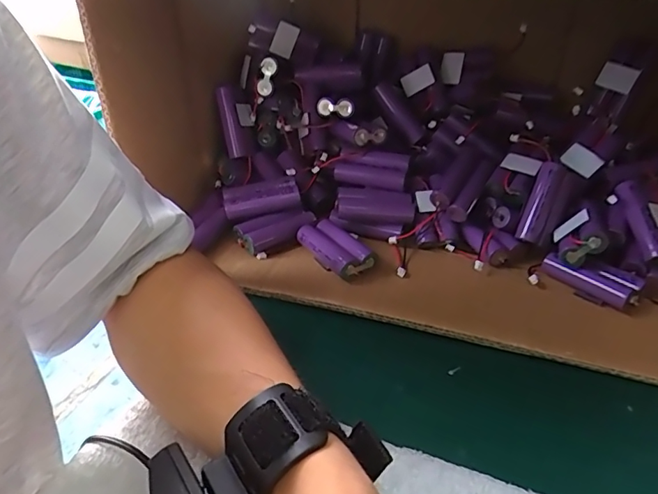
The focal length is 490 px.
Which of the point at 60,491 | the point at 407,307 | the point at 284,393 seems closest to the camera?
the point at 284,393

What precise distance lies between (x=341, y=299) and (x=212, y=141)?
0.201 meters

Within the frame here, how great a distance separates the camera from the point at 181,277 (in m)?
0.281

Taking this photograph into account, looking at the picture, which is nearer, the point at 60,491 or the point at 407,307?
the point at 60,491

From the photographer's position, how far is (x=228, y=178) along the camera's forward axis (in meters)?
0.459

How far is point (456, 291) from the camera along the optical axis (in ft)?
1.218

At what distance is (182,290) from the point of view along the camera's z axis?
27.4 cm

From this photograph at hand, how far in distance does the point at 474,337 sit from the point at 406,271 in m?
0.080

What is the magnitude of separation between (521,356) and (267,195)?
23.8 centimetres

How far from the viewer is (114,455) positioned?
25.3 centimetres

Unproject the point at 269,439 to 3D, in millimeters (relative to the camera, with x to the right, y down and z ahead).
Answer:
(-23, 75, 191)

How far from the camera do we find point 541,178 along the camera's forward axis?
0.393 meters

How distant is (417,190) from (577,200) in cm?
13.1

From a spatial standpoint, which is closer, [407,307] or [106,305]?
[106,305]

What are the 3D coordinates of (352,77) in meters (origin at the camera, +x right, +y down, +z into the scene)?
(0.022, -0.163, 0.471)

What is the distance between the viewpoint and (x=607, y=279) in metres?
0.363

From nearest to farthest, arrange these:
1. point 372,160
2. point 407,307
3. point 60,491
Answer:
point 60,491
point 407,307
point 372,160

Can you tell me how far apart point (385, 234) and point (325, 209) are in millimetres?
66

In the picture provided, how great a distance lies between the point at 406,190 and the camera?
0.434 meters

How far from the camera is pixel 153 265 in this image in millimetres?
285

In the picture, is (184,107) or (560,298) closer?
(560,298)

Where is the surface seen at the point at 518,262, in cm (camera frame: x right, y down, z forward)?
(15.7, 1.2, 40.7)

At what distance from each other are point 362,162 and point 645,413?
0.930ft
